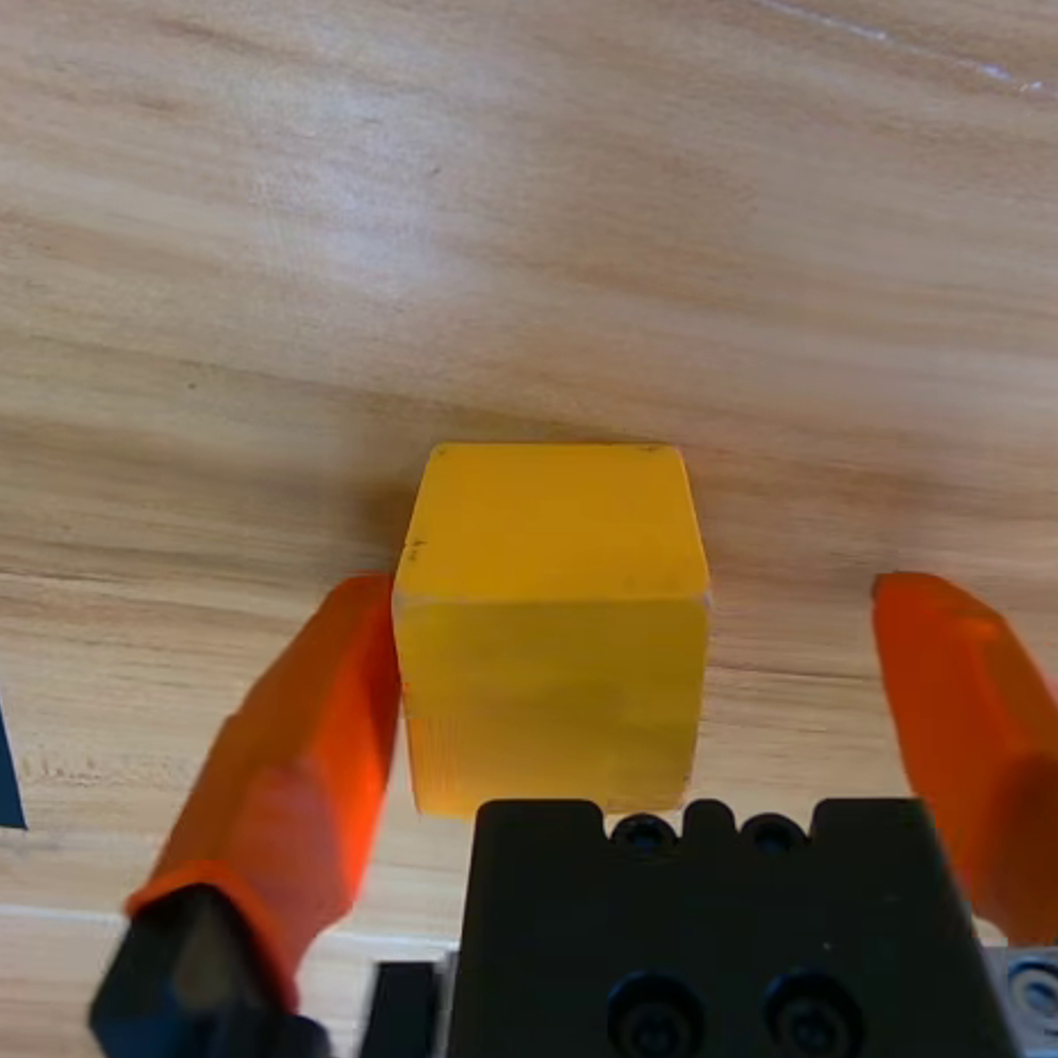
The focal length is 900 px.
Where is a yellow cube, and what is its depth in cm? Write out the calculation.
Location: (556, 617)
Opposite edges: (394, 632), (708, 632)
Apparent size = 708 - 394 = 314 px
Actual size ≈ 3.8 cm
Distance = focal length · actual size / apparent size = 900 · 3.8 / 314 = 10.9 cm
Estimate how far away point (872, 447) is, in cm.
14.1
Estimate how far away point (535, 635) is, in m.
0.109
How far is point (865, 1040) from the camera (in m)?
0.063
